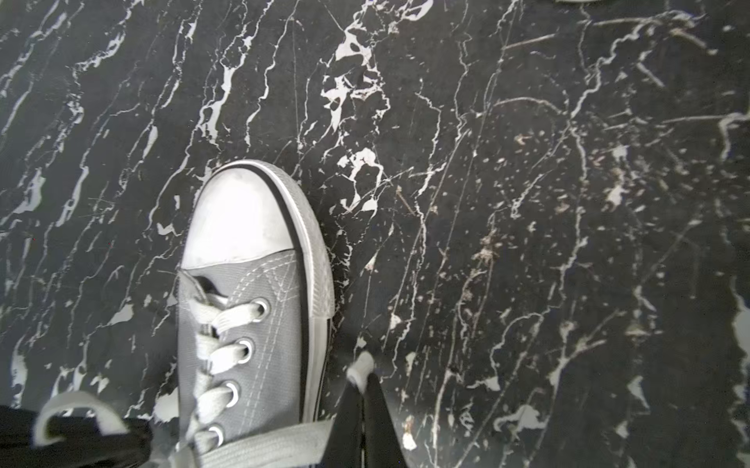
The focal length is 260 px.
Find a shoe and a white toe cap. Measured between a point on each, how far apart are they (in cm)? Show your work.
Shoe: at (256, 281), depth ≈ 12.0 cm
White toe cap: at (238, 229), depth ≈ 13.0 cm
Difference across the image ≈ 2.6 cm
Depth difference = 13.0 - 12.0 = 1.0 cm
Distance = √(difference across the image² + depth difference²) = √(2.6² + 1.0²) = 2.8 cm
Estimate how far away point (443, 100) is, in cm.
16.6
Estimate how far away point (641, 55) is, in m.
0.14
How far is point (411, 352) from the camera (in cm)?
13.9
